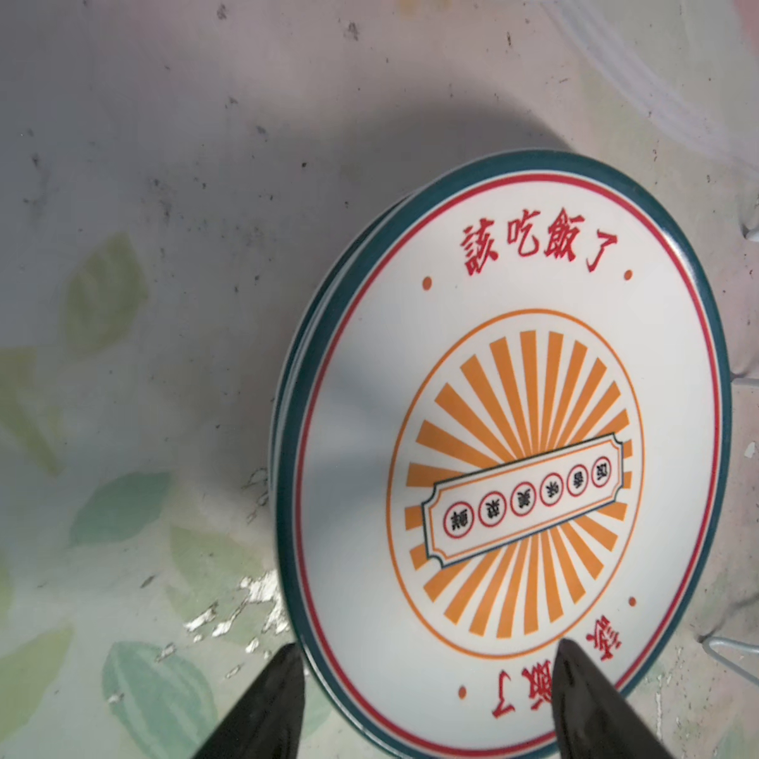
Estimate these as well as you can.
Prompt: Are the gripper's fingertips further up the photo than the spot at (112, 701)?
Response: yes

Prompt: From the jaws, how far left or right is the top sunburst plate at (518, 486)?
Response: right by 3.4 cm

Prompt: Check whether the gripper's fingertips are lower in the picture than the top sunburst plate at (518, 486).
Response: yes

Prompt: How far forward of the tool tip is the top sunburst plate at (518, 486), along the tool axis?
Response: 6.2 cm

